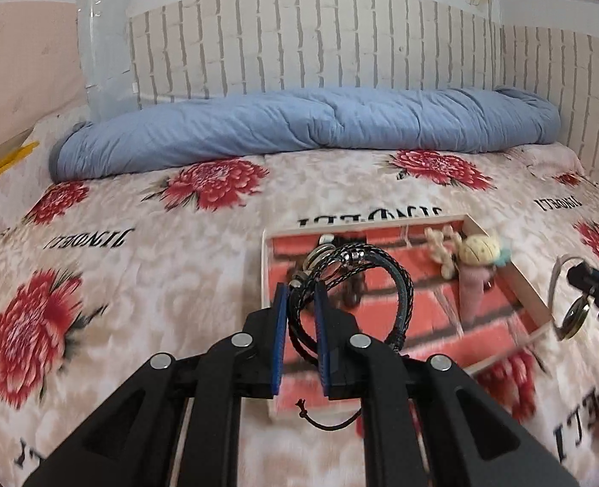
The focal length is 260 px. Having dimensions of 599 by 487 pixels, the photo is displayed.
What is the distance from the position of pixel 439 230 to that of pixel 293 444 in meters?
0.358

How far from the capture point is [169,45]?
761mm

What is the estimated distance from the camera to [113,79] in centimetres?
78.0

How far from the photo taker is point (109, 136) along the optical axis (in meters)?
0.617

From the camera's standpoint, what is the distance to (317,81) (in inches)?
37.03

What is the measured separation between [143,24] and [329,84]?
88.5 cm

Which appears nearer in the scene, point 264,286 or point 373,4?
point 264,286

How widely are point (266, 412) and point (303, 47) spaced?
1.139 meters

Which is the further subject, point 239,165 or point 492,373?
point 239,165

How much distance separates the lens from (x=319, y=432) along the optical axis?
7.11 inches

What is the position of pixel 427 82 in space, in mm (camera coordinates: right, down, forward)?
(598, -738, 947)

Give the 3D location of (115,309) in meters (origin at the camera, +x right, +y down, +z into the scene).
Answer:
(-0.241, 0.091, 0.277)

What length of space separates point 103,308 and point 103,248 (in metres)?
0.158

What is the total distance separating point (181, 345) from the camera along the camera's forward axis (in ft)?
0.806

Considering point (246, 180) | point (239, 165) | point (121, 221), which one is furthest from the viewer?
point (239, 165)

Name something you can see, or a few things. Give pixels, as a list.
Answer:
- black braided bracelet [360, 269]

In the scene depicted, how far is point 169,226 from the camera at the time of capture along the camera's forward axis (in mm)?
426

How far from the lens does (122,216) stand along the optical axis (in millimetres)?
468
